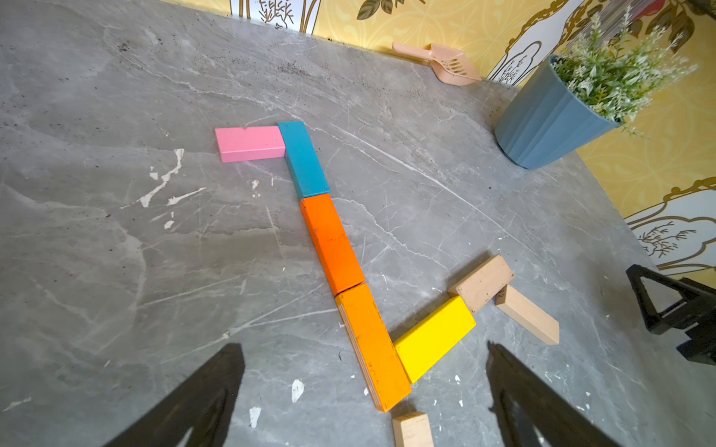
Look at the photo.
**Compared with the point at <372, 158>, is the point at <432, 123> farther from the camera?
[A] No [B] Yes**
[B]

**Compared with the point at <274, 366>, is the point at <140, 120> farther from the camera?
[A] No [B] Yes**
[B]

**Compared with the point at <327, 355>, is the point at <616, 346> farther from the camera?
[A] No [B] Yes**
[B]

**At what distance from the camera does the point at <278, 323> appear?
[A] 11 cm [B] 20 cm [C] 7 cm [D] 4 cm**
[B]

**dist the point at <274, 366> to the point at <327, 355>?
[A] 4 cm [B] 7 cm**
[A]

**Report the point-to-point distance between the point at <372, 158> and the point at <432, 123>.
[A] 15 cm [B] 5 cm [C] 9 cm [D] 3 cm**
[A]

